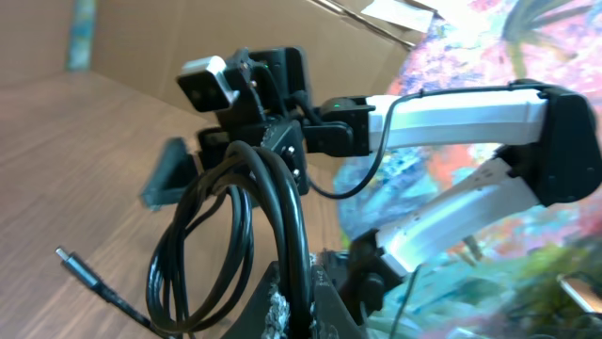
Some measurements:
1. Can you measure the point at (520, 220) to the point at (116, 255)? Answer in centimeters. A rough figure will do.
125
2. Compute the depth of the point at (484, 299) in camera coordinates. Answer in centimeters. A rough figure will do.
128
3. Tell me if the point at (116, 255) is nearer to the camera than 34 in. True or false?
True
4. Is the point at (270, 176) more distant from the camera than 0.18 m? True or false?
False
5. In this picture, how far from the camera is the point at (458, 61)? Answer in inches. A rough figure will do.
34
